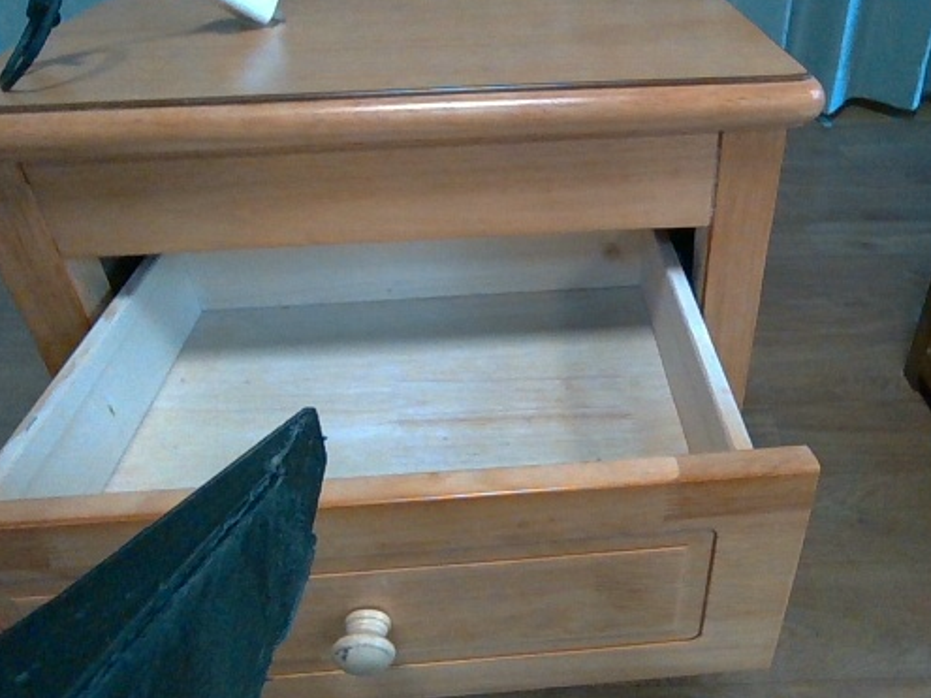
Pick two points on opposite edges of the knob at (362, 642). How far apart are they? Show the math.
Physical span ≈ 2.1 cm
Edge pixels: (337, 642), (392, 642)
Apparent span = 392 - 337 = 55 px
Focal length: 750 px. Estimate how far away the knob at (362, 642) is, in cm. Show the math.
Distance = focal length * physical span / apparent span = 750 * 2.1 / 55 = 28.6 cm
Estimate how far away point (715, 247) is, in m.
0.450
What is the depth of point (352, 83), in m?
0.397
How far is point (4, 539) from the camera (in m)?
0.276
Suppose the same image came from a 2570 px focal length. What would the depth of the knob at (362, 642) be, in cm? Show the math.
Distance = focal length * physical span / apparent span = 2570 * 2.1 / 55 = 98.1 cm
